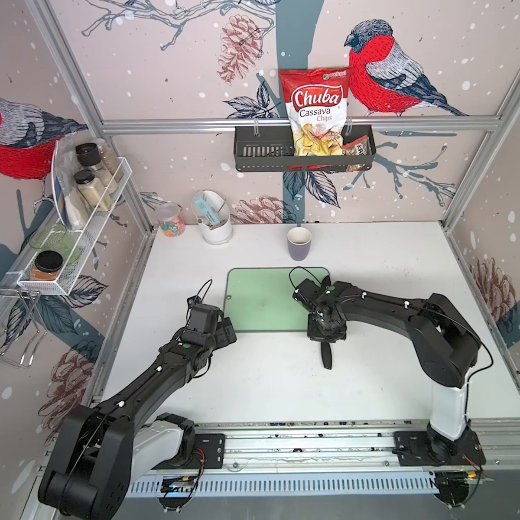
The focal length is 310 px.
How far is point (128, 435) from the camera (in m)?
0.415
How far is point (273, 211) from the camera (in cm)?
124.0
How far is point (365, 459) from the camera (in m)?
0.734
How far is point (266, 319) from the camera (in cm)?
97.3
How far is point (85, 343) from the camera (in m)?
0.901
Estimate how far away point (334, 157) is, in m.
0.886
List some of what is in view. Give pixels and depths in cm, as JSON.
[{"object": "teal packet in holder", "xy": [211, 215], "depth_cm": 106.1}, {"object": "small dark snack packet", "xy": [362, 146], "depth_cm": 87.6}, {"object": "glass jar with candies", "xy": [171, 217], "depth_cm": 114.8}]
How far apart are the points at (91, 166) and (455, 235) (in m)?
1.272
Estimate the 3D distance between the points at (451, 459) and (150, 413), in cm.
61.3
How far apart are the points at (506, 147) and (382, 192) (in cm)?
39.4
